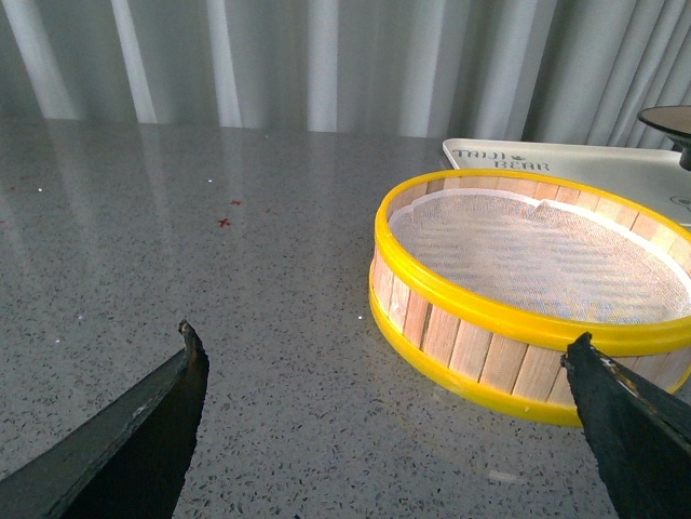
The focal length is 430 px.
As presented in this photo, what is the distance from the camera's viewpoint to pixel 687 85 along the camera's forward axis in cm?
65.0

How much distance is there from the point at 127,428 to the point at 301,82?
0.694m

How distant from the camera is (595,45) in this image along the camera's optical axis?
62.1 centimetres

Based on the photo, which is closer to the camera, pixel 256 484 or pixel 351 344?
pixel 256 484

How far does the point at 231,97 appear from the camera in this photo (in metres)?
0.673

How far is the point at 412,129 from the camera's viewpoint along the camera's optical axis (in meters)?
0.714

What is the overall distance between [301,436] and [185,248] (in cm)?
22.0

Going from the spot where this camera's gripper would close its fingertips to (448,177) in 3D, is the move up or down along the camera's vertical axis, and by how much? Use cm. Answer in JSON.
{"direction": "up", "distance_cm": 9.7}

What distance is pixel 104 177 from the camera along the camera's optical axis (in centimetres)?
50.7

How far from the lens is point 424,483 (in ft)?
0.651

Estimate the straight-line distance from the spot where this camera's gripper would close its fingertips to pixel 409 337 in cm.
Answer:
16.1

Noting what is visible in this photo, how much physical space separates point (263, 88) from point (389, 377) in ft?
1.871

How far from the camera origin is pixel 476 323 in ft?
0.714

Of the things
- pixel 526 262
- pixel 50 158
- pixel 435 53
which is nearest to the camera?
pixel 526 262

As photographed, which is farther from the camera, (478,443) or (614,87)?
(614,87)

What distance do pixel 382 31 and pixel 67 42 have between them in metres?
0.478

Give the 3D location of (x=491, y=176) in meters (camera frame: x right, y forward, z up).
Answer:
(0.129, 0.378, 0.078)

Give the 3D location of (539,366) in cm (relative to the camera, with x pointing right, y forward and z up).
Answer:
(9.8, 21.5, -5.0)

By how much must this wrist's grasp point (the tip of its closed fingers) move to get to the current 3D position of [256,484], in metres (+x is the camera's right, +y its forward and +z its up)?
(-0.049, 0.092, -0.078)

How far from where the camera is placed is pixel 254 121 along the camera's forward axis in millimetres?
699

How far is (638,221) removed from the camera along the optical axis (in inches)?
13.07

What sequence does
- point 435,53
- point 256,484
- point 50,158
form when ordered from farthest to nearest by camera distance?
point 435,53 > point 50,158 > point 256,484

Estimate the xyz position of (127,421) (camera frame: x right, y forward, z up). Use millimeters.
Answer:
(-36, 71, -26)

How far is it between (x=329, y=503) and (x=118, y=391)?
5.20 inches

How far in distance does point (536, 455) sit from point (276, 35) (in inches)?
25.69

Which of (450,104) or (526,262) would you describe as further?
(450,104)

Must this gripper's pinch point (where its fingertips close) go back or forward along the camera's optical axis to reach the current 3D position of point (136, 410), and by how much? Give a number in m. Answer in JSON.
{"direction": "back", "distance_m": 0.028}
